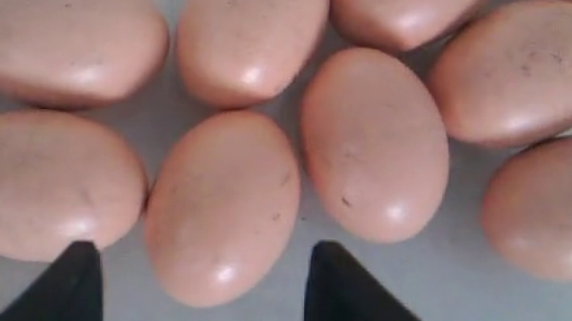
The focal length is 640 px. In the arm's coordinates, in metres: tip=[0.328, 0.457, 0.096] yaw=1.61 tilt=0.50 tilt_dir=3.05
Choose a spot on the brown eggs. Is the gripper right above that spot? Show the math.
Brown eggs: at (222, 208)
Where the gripper would land: (192, 265)
Error right in the image ≈ 0.008 m
Error up in the image ≈ 0.014 m
Image right, in the arm's axes = (cos(yaw), sin(yaw)) = (cos(1.61), sin(1.61)) = (-0.039, 0.999)
Image up, in the arm's axes = (-sin(yaw), cos(yaw)) = (-0.999, -0.039)
Move = error right × image right + error up × image up = 0.008 × (-0.039, 0.999) + 0.014 × (-0.999, -0.039) = (-0.014, 0.007) m
New position = tip + move = (0.328, 0.457) + (-0.014, 0.007) = (0.314, 0.464) m
Length of the move = √((-0.014)² + 0.007²) = 0.016 m
Lined up (within 0.02 m)? 0.016 < 0.02, so yes
